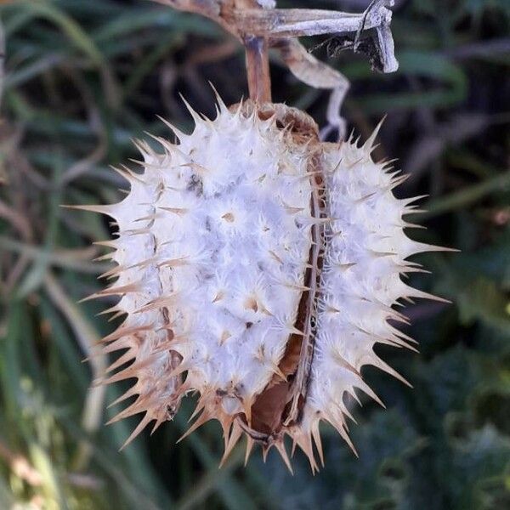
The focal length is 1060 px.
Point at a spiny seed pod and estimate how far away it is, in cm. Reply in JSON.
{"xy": [256, 275], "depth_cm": 13.5}
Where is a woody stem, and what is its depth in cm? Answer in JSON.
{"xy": [257, 68], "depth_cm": 14.3}
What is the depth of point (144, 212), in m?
0.143
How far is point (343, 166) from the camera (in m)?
0.142
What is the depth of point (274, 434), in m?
0.149
